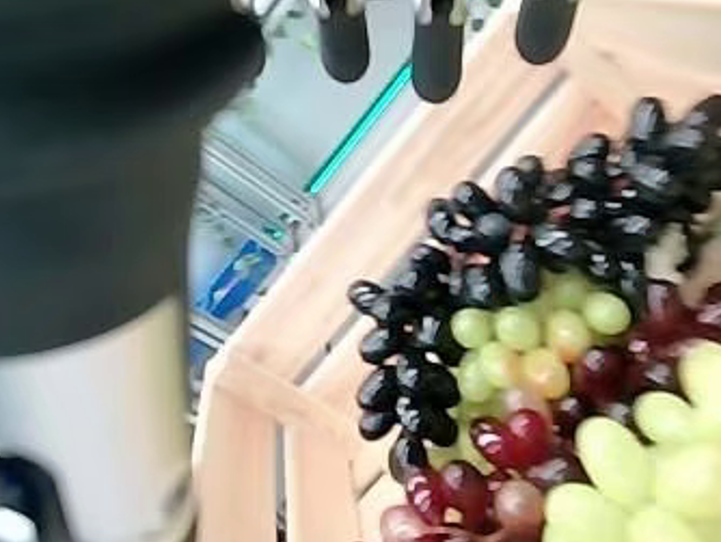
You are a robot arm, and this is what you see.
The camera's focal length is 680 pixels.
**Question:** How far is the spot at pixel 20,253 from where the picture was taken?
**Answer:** Approx. 7.0 centimeters.

